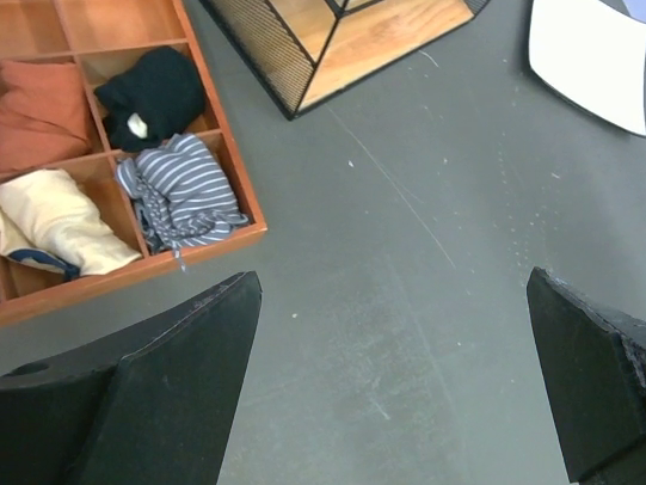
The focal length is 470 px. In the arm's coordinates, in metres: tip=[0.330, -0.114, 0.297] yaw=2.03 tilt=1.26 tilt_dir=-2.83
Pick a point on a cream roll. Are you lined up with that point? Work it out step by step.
Cream roll: at (53, 222)
Going straight down, the gripper lands at: (262, 352)
Gap right in the picture ≈ -0.154 m
Gap up in the picture ≈ 0.074 m
Picture right, in the arm's axes = (cos(yaw), sin(yaw)) = (cos(2.03), sin(2.03)) = (-0.443, 0.896)
Picture up, in the arm's axes = (-sin(yaw), cos(yaw)) = (-0.896, -0.443)
Move = gap right · picture right + gap up · picture up = -0.154 · (-0.443, 0.896) + 0.074 · (-0.896, -0.443) = (0.002, -0.171) m
Goal = tip + move = (0.330, -0.114) + (0.002, -0.171) = (0.332, -0.285) m
Length of the move = √(0.002² + (-0.171)²) = 0.171 m
Lined up (within 0.02 m)? 0.171 ≥ 0.02, so no
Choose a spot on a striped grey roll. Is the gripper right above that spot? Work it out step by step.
Striped grey roll: at (180, 190)
Going straight down, the gripper lands at: (262, 352)
Gap right in the picture ≈ -0.079 m
Gap up in the picture ≈ 0.107 m
Picture right, in the arm's axes = (cos(yaw), sin(yaw)) = (cos(2.03), sin(2.03)) = (-0.443, 0.896)
Picture up, in the arm's axes = (-sin(yaw), cos(yaw)) = (-0.896, -0.443)
Move = gap right · picture right + gap up · picture up = -0.079 · (-0.443, 0.896) + 0.107 · (-0.896, -0.443) = (-0.061, -0.118) m
Goal = tip + move = (0.330, -0.114) + (-0.061, -0.118) = (0.269, -0.232) m
Length of the move = √((-0.061)² + (-0.118)²) = 0.133 m
Lined up (within 0.02 m)? 0.133 ≥ 0.02, so no
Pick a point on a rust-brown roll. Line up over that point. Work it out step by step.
Rust-brown roll: at (42, 115)
Going straight down, the gripper lands at: (262, 352)
Gap right in the picture ≈ -0.179 m
Gap up in the picture ≈ 0.153 m
Picture right, in the arm's axes = (cos(yaw), sin(yaw)) = (cos(2.03), sin(2.03)) = (-0.443, 0.896)
Picture up, in the arm's axes = (-sin(yaw), cos(yaw)) = (-0.896, -0.443)
Move = gap right · picture right + gap up · picture up = -0.179 · (-0.443, 0.896) + 0.153 · (-0.896, -0.443) = (-0.058, -0.228) m
Goal = tip + move = (0.330, -0.114) + (-0.058, -0.228) = (0.272, -0.342) m
Length of the move = √((-0.058)² + (-0.228)²) = 0.235 m
Lined up before the move (within 0.02 m)? 0.235 ≥ 0.02, so no
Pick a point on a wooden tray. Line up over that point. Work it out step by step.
Wooden tray: at (207, 84)
Going straight down, the gripper lands at: (262, 352)
Gap right in the picture ≈ -0.074 m
Gap up in the picture ≈ 0.205 m
Picture right, in the arm's axes = (cos(yaw), sin(yaw)) = (cos(2.03), sin(2.03)) = (-0.443, 0.896)
Picture up, in the arm's axes = (-sin(yaw), cos(yaw)) = (-0.896, -0.443)
Move = gap right · picture right + gap up · picture up = -0.074 · (-0.443, 0.896) + 0.205 · (-0.896, -0.443) = (-0.151, -0.157) m
Goal = tip + move = (0.330, -0.114) + (-0.151, -0.157) = (0.179, -0.271) m
Length of the move = √((-0.151)² + (-0.157)²) = 0.218 m
Lined up before the move (within 0.02 m)? 0.218 ≥ 0.02, so no
